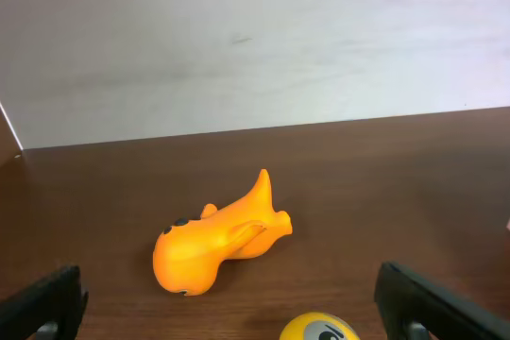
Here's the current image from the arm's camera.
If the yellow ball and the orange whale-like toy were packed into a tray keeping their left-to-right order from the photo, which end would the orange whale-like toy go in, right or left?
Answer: left
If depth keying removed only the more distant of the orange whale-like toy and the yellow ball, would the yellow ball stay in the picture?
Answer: yes
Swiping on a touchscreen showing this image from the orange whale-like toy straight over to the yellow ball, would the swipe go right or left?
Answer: right
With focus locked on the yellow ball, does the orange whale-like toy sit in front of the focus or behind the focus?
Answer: behind the focus
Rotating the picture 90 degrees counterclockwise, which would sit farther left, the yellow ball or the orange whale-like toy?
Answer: the orange whale-like toy
